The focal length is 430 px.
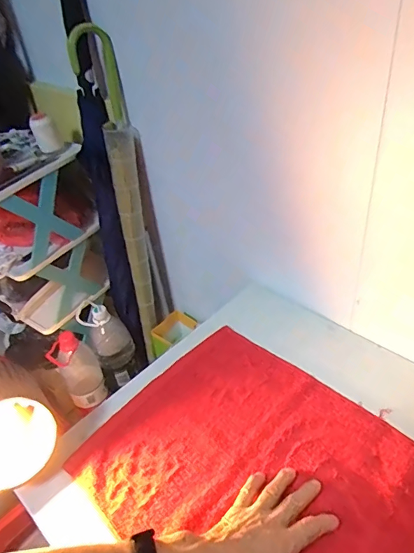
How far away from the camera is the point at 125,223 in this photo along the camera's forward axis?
84.0 cm

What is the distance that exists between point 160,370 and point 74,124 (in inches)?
19.59

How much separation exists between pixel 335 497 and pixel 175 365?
0.278 m

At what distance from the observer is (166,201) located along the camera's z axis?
1.005 meters

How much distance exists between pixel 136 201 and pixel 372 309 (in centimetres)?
45.4

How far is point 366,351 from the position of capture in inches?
25.32

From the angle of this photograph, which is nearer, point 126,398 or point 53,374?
point 126,398

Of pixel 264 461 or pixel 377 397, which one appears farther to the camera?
pixel 377 397

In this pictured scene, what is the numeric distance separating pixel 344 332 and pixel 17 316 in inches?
25.58

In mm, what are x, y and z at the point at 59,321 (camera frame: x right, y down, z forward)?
(-310, 95, 915)

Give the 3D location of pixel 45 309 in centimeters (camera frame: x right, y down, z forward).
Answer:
(-35.0, 7.1, 94.5)

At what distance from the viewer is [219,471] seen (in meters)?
0.523

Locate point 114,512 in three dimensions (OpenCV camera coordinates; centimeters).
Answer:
(-10.6, 27.0, 49.8)

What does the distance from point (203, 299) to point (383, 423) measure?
62.5cm

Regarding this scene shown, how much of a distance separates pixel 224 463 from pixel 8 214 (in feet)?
1.876

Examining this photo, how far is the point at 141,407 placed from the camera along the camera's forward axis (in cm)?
60.1

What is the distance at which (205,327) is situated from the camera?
0.713 metres

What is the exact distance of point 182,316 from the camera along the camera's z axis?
3.300 ft

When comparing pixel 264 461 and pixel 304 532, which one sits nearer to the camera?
pixel 304 532

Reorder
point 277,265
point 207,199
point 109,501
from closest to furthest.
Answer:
1. point 109,501
2. point 277,265
3. point 207,199

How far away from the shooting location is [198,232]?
3.603 feet

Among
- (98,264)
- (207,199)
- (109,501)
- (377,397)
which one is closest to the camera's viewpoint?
(109,501)

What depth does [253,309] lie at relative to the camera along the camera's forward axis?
77.3 centimetres
